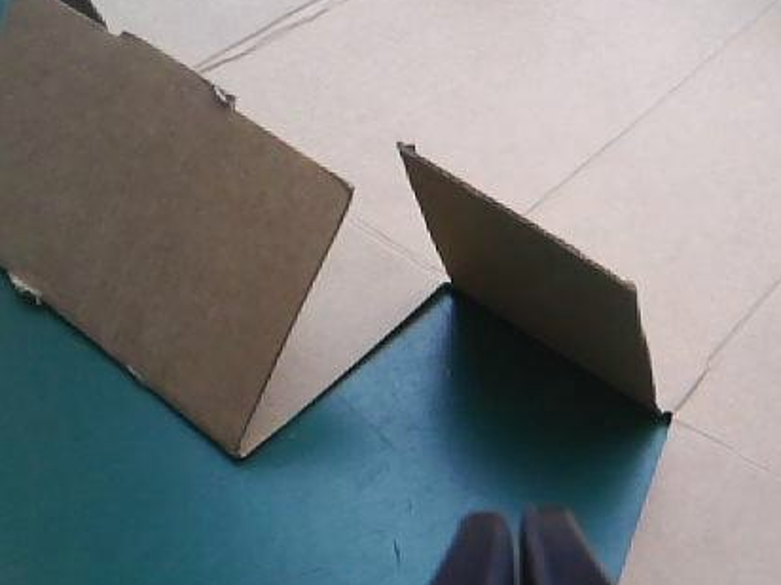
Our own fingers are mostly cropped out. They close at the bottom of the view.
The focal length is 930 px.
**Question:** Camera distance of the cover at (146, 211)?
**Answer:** 32.7 cm.

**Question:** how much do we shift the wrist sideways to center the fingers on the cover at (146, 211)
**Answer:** 12.4 cm to the left.

